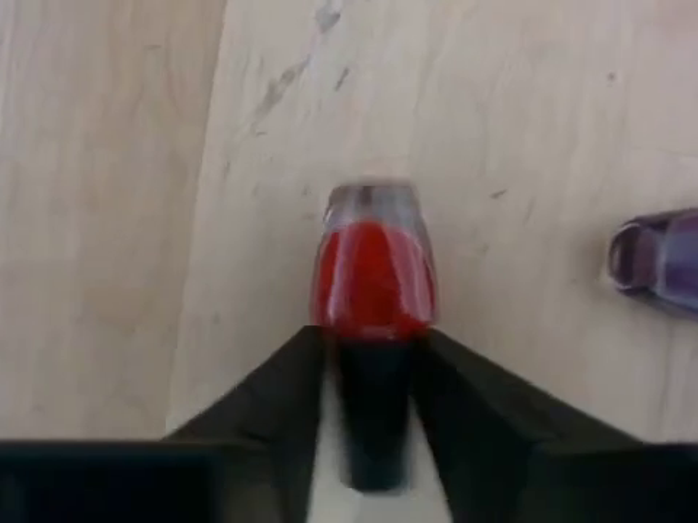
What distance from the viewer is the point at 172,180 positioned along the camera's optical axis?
0.251ft

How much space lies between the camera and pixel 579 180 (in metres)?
0.08

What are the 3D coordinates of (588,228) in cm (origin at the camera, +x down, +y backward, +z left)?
(-0.6, -8.1, -4.0)

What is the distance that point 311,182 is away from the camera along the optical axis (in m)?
0.08

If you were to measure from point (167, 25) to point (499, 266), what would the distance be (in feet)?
0.22

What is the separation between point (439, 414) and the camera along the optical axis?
0.283 feet

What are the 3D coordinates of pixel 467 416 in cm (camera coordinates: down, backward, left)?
(2.5, -7.6, -1.9)

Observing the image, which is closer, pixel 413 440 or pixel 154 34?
pixel 154 34

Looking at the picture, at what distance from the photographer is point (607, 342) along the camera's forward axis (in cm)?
8.4

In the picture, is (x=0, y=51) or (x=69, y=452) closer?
(x=69, y=452)

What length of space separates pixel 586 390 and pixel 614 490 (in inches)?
1.76

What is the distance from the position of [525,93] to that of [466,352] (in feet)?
0.15

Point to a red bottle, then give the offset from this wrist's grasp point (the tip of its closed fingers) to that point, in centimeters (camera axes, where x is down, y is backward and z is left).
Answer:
(377, 276), offset (-1.6, 2.2, -0.2)

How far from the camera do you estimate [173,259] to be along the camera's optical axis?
0.08 meters

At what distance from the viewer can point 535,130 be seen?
0.08 m

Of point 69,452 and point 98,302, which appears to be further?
point 98,302

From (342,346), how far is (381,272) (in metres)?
0.02

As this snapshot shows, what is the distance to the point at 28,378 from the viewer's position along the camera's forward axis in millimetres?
80
